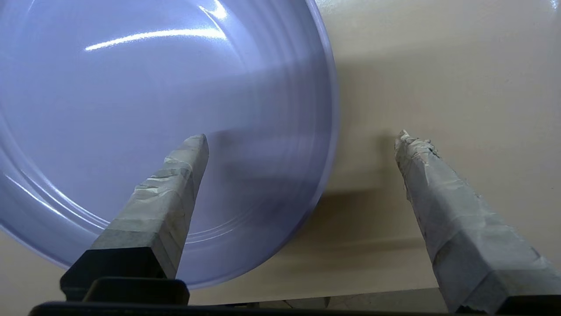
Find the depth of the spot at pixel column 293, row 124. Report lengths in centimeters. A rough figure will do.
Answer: The distance between the lens and the spot at pixel column 293, row 124 is 15 centimeters.
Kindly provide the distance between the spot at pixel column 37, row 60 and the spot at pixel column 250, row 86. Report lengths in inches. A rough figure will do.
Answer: A straight line from the spot at pixel column 37, row 60 to the spot at pixel column 250, row 86 would be 4 inches long.
